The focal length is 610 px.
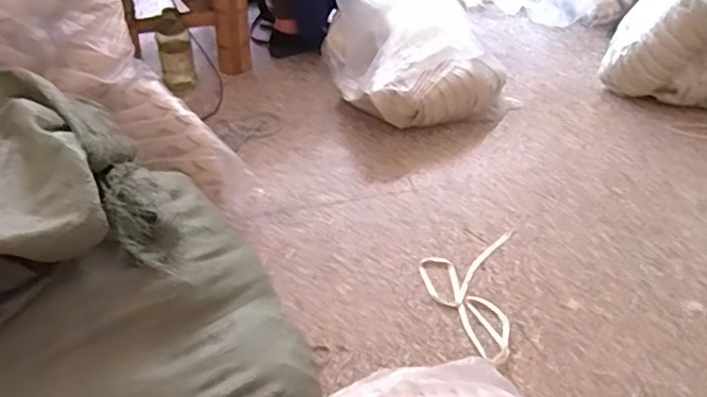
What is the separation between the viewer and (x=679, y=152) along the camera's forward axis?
1450mm

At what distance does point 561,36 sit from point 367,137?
814mm

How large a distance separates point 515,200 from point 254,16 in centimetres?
99.6

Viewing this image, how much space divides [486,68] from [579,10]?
0.56 metres

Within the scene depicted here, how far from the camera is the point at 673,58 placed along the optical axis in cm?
148.4

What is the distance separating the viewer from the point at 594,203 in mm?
1338

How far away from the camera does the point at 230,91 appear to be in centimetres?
157.4

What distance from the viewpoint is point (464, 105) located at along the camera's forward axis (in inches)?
57.94

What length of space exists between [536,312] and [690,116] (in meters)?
0.82

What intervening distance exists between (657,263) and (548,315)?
11.15 inches

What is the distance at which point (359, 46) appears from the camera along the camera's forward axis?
1.55 meters

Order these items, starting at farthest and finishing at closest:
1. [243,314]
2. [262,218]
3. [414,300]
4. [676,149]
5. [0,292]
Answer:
1. [676,149]
2. [262,218]
3. [414,300]
4. [243,314]
5. [0,292]

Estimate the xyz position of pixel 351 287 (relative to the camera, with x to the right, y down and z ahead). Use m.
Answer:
(-0.004, 0.166, 1.144)

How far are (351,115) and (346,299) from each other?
559mm

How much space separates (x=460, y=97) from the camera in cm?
146.0

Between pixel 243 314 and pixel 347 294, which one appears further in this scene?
pixel 347 294

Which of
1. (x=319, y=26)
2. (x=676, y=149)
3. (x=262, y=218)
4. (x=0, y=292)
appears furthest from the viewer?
(x=319, y=26)

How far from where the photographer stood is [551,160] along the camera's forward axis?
1431 mm

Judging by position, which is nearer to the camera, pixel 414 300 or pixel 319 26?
pixel 414 300

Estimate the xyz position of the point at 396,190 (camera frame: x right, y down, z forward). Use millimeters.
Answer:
(94, -18, 1338)

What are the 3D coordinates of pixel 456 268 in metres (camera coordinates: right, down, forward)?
(0.202, 0.136, 1.191)

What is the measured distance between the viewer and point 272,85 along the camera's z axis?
159.4cm

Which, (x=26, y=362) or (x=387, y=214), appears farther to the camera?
(x=387, y=214)
